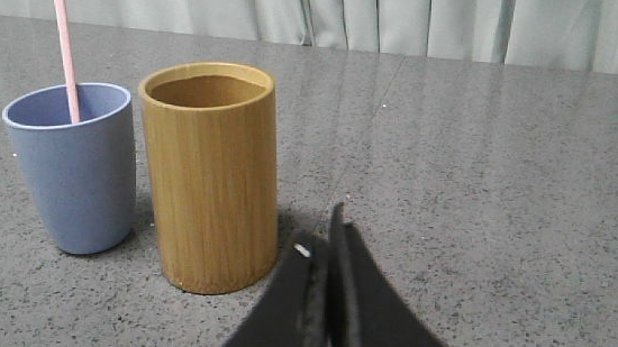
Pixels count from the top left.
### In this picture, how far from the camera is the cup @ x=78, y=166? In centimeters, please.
35.4 centimeters

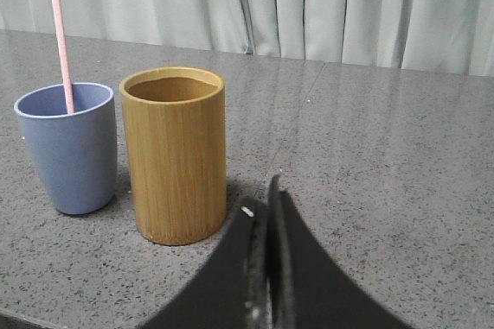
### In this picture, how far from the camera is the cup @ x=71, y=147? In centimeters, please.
35.2 centimeters

